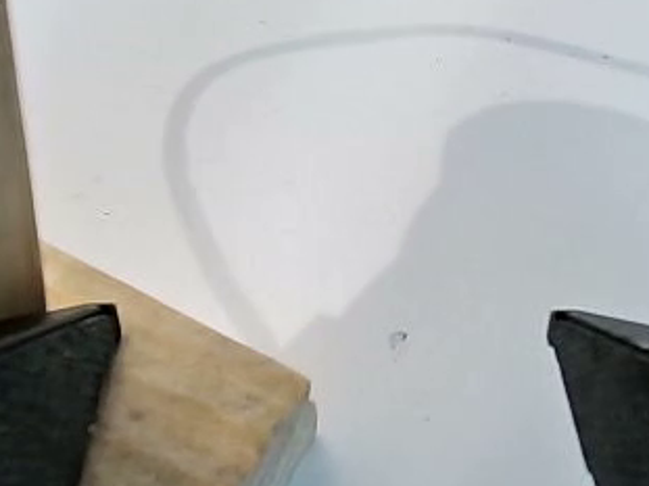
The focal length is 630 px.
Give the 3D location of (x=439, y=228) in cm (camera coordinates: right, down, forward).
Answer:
(2.7, -0.3, 14.8)

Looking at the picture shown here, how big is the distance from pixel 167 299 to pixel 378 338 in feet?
0.153

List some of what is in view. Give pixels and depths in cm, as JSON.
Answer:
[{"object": "seat board", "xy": [170, 449], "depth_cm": 8.9}]

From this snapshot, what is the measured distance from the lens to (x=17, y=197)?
3.03 inches

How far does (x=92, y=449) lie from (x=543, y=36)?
17.1 centimetres

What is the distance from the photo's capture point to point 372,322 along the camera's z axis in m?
0.133

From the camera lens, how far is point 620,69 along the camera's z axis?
0.611 feet

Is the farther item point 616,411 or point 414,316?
point 414,316

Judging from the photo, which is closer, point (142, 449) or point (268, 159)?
point (142, 449)

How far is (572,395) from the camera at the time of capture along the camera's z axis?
0.089 m

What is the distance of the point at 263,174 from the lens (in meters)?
0.158

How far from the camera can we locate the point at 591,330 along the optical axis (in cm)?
8.6

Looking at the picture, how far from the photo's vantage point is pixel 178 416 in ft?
0.303

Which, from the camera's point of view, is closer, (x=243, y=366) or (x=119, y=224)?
(x=243, y=366)

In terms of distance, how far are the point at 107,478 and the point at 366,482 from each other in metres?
0.046

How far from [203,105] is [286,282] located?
62 millimetres

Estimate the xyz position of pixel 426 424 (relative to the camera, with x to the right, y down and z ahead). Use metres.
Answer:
(0.019, 0.034, 0.117)

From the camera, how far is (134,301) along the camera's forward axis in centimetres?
10.4
